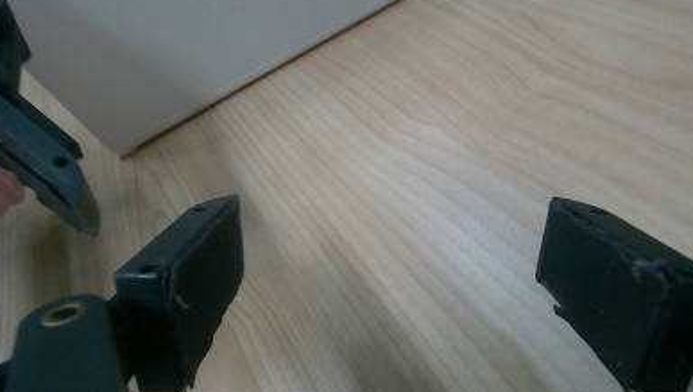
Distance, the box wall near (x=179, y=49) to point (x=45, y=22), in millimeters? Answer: It comes to 56 millimeters.
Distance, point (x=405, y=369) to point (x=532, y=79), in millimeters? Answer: It comes to 148 millimeters.
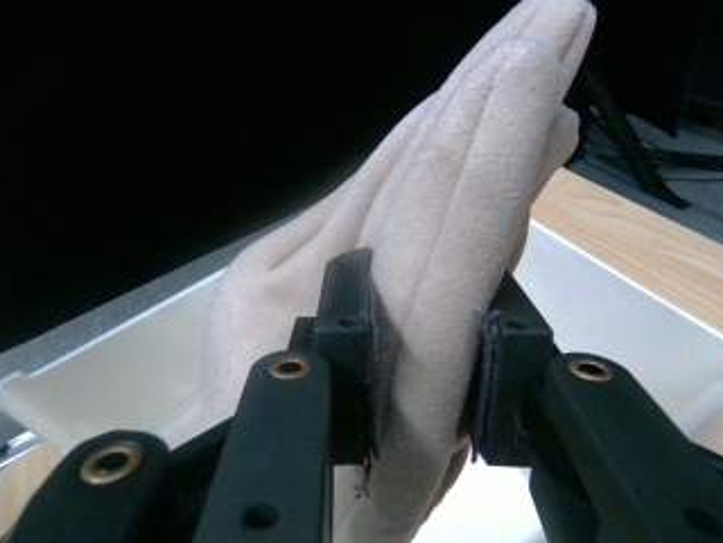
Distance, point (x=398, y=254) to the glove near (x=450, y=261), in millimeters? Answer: It comes to 10 millimeters.
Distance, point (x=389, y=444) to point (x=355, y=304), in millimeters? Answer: It comes to 27 millimeters.
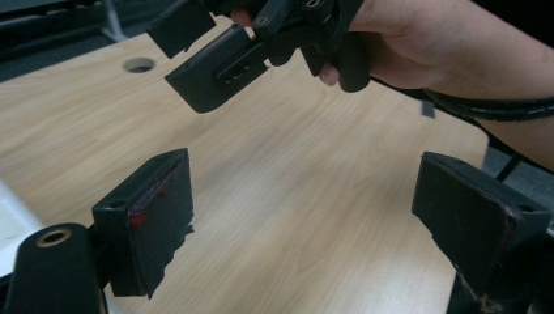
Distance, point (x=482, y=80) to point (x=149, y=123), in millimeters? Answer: It comes to 357 millimeters.
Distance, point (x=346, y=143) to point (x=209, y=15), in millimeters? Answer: It comes to 257 millimeters.
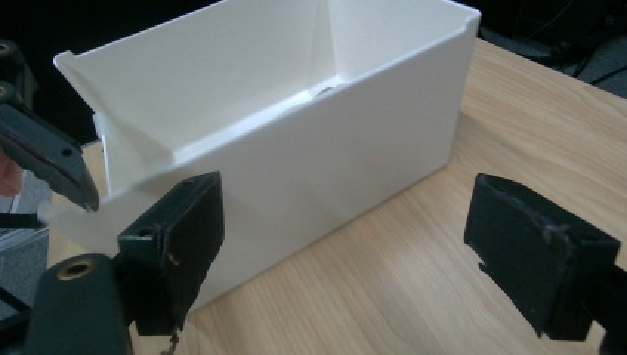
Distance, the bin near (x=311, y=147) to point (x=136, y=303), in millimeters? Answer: It comes to 154 millimeters.
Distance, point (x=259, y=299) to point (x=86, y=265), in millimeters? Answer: It comes to 217 millimeters.
